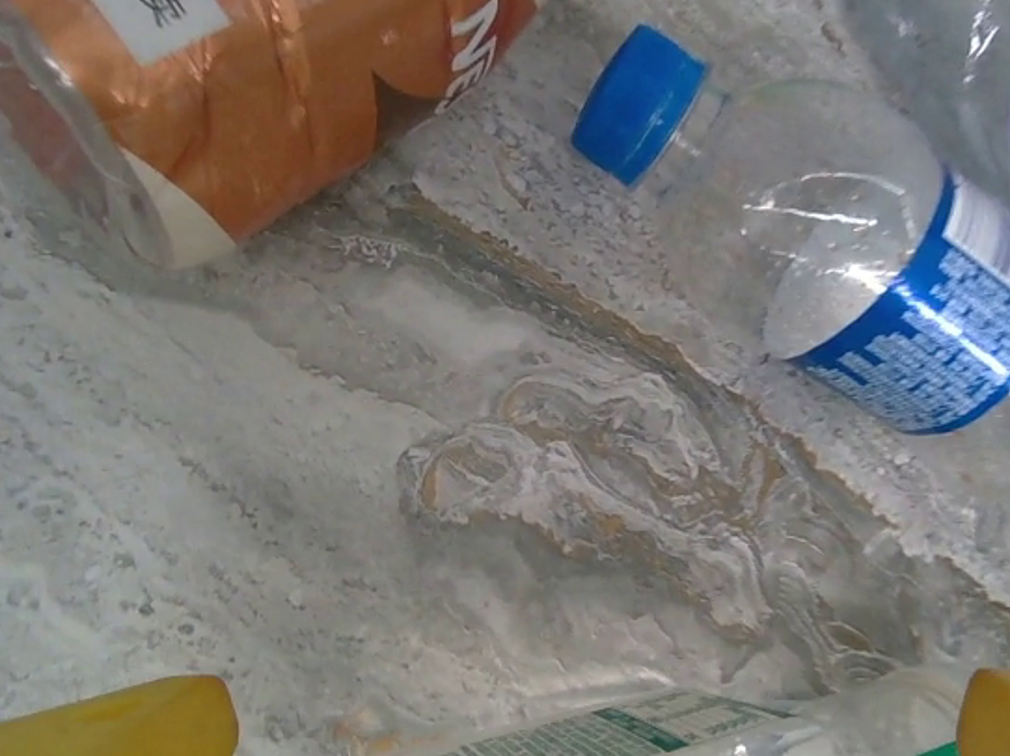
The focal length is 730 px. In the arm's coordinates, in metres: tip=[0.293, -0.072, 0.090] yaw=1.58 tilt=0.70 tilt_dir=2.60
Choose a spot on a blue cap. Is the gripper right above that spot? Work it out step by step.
Blue cap: pixel (645, 90)
Spot straight below the gripper: (453, 640)
Error right in the image ≈ 0.028 m
Error up in the image ≈ 0.115 m
Image right, in the arm's axes = (cos(yaw), sin(yaw)) = (cos(1.58), sin(1.58)) = (-0.009, 1.000)
Image up, in the arm's axes = (-sin(yaw), cos(yaw)) = (-1.000, -0.009)
Move = error right · image right + error up · image up = 0.028 · (-0.009, 1.000) + 0.115 · (-1.000, -0.009) = (-0.115, 0.027) m
New position = tip + move = (0.293, -0.072) + (-0.115, 0.027) = (0.178, -0.045) m
Distance to move = √((-0.115)² + 0.027²) = 0.118 m
Lined up (within 0.02 m)? 0.118 ≥ 0.02, so no
